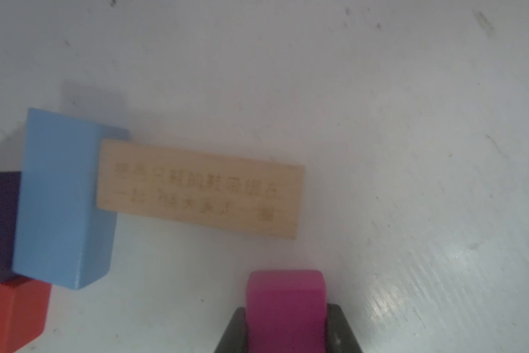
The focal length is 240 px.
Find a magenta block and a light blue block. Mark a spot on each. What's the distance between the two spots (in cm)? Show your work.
Magenta block: pixel (285, 295), depth ~ 7.9 cm
Light blue block: pixel (65, 230), depth ~ 8.3 cm
Gap across the image ~ 7.9 cm
Depth gap = 8.3 - 7.9 = 0.4 cm
Straight-line distance = sqrt(gap across the image**2 + depth gap**2) = sqrt(7.9**2 + 0.4**2) = 7.9 cm
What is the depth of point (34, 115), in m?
0.081
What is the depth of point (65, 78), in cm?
9.6
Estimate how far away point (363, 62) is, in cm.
8.3
